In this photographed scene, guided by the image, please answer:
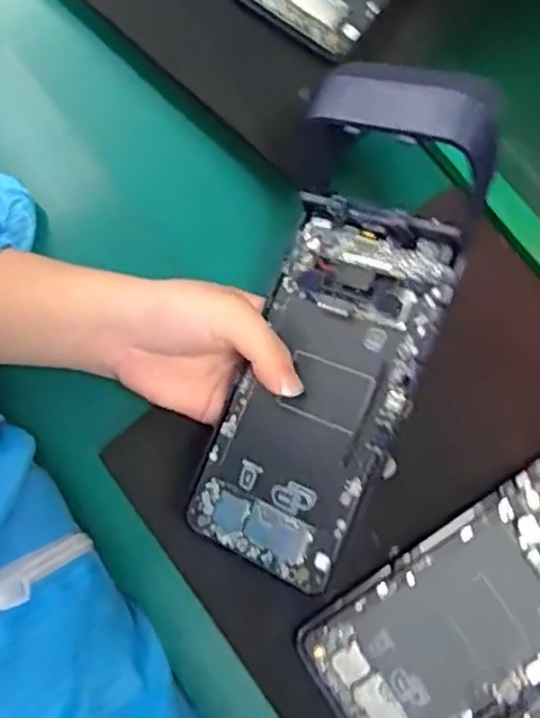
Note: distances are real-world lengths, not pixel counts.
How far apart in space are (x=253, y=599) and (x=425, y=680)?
9.0cm

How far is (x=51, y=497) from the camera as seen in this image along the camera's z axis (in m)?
0.326

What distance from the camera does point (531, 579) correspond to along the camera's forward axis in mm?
368

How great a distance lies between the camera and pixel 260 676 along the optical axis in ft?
1.218

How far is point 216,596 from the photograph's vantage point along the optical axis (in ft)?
1.250

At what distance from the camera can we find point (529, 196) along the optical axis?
39.0cm

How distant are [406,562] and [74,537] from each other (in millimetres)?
161

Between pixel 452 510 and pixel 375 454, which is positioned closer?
pixel 375 454

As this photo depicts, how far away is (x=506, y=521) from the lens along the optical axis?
370 millimetres

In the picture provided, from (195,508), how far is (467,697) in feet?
0.521

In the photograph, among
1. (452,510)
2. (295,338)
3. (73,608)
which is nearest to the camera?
(73,608)

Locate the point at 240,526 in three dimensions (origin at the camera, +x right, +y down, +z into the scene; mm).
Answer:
(-13, 73, 324)

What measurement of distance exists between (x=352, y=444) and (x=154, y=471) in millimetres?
125

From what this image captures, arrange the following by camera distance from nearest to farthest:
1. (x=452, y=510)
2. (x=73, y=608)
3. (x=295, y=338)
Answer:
(x=73, y=608) → (x=295, y=338) → (x=452, y=510)

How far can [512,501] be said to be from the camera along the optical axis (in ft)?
1.220

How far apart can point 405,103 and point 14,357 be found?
22.4cm

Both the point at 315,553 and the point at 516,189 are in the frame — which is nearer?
the point at 315,553

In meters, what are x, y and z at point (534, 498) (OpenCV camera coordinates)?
(0.130, 0.069, 0.372)

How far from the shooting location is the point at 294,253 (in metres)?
0.342

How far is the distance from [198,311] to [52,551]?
4.60 inches

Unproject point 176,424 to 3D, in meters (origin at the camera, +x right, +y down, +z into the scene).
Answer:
(-0.050, 0.035, 0.391)

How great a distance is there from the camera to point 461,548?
14.53 inches

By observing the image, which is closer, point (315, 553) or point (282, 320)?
point (315, 553)
